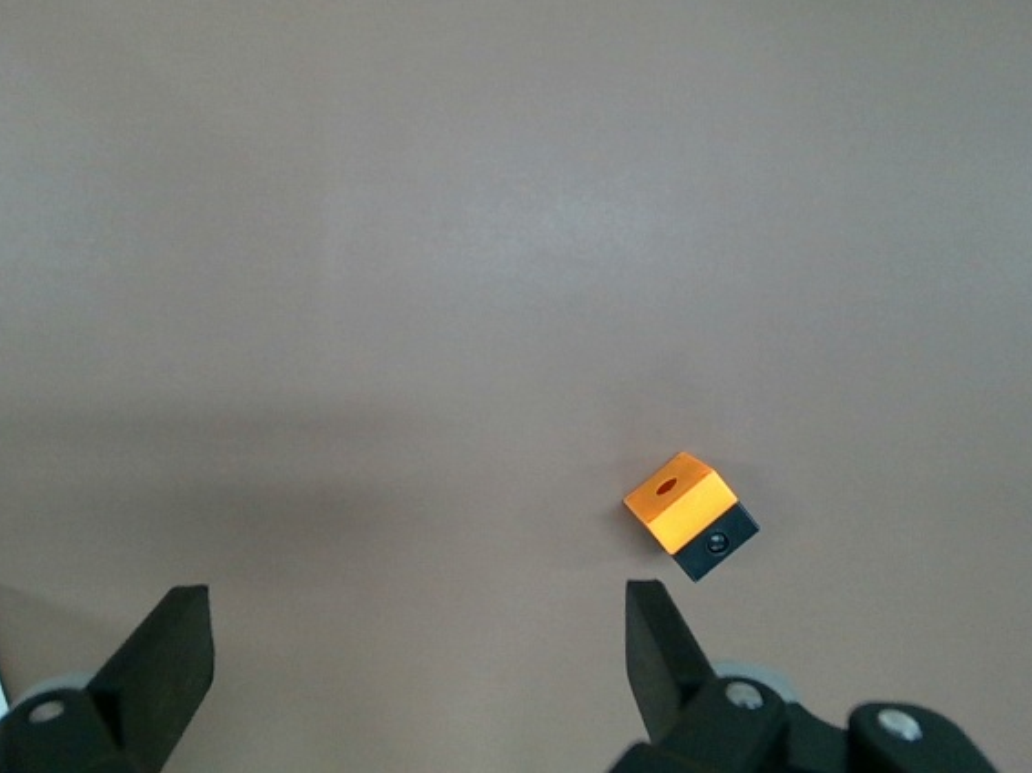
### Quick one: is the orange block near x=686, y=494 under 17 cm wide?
yes

